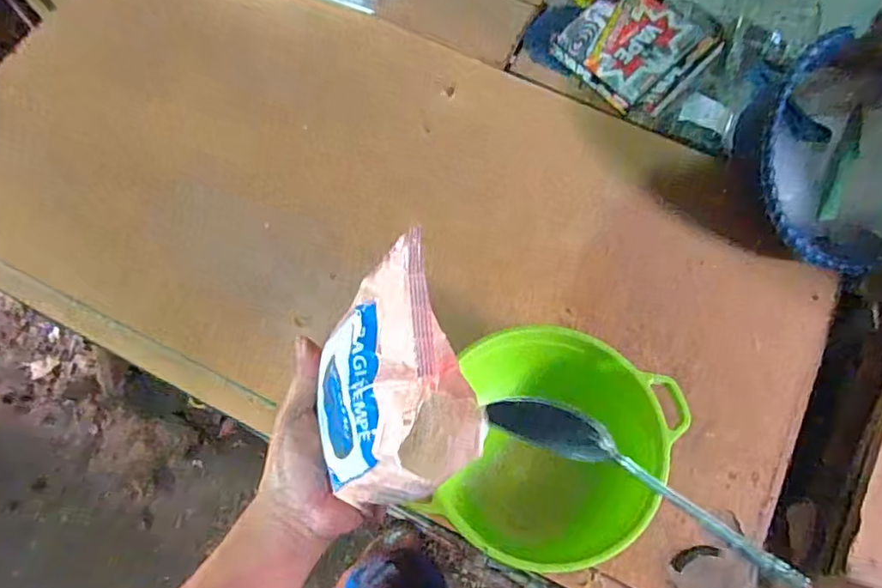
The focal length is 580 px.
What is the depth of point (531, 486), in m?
0.49
